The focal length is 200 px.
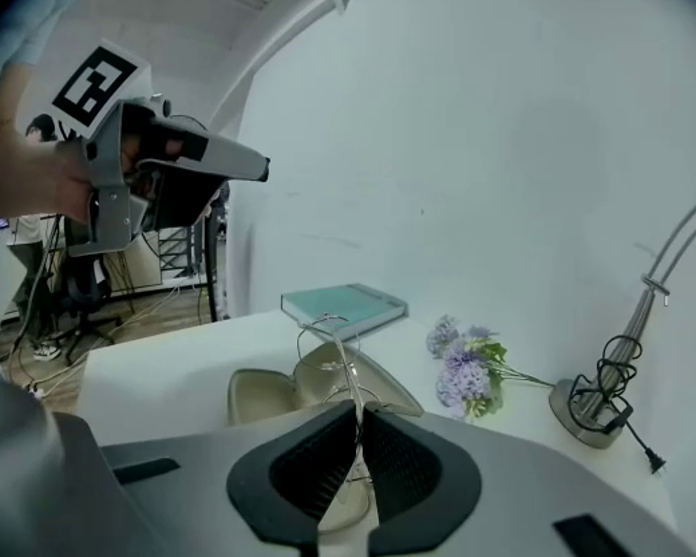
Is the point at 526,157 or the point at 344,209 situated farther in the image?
the point at 344,209

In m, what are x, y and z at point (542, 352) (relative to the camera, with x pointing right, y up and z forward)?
(0.369, -0.132, 0.270)

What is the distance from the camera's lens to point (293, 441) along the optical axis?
59 millimetres

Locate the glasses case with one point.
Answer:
(256, 396)

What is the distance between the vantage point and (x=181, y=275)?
1869 mm

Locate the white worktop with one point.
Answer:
[159, 359]

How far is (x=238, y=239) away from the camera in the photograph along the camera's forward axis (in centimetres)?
124.8

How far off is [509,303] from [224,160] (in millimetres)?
464

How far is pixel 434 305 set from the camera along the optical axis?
42.9 cm

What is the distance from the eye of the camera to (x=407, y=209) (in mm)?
464

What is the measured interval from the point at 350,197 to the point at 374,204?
0.094m

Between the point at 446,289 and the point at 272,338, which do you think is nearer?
the point at 272,338

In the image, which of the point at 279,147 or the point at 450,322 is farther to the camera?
the point at 279,147

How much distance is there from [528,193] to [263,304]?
114.4 cm

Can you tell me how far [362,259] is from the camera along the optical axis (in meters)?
0.568

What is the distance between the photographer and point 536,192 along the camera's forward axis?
0.273 m

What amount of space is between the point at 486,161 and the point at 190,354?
2.019 feet

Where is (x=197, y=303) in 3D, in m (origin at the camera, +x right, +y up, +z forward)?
(-1.496, -0.212, 1.756)

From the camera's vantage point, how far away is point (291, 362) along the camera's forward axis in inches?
10.56
